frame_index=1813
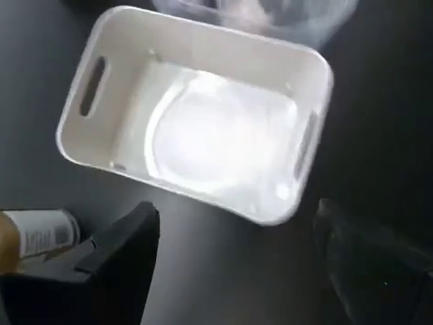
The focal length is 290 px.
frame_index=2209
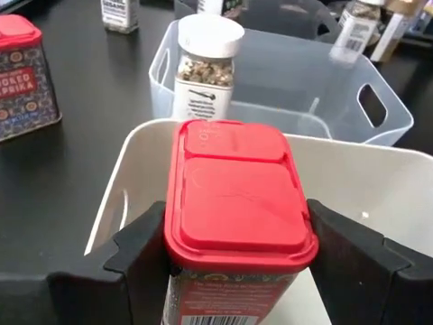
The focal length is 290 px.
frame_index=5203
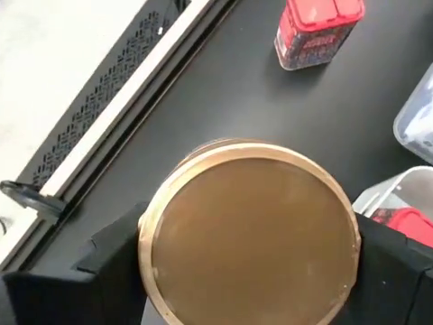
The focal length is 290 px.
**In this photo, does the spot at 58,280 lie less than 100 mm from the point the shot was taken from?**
yep

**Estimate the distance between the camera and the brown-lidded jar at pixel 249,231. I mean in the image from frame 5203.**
I'd say 78 mm.

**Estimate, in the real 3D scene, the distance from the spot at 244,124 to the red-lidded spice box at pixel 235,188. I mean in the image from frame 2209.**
Around 35 mm, point to point.

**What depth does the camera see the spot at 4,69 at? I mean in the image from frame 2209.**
I'd estimate 210 mm.

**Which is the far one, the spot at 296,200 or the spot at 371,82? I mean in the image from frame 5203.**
That would be the spot at 371,82.

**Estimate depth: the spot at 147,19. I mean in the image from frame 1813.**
About 240 mm from the camera.

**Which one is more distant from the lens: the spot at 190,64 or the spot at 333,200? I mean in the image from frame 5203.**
The spot at 190,64 is farther.

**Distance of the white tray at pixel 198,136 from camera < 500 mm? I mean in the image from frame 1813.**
yep

